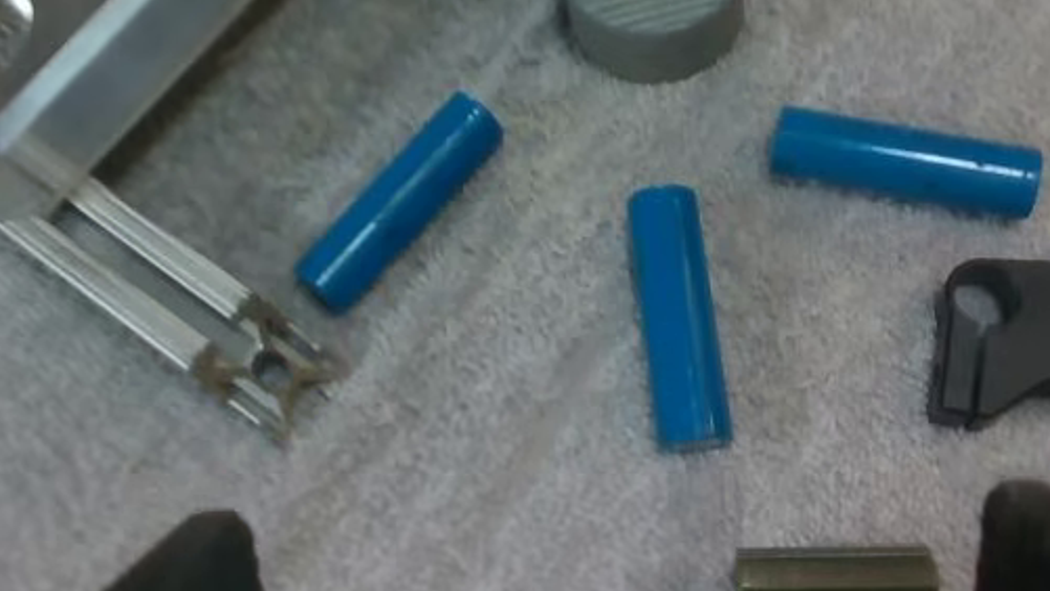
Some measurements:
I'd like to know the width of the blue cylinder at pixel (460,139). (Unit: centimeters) Just about 1.7 cm.
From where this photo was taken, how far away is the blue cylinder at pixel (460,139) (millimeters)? Roughly 334 mm.
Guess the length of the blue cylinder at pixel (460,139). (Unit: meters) around 0.065 m
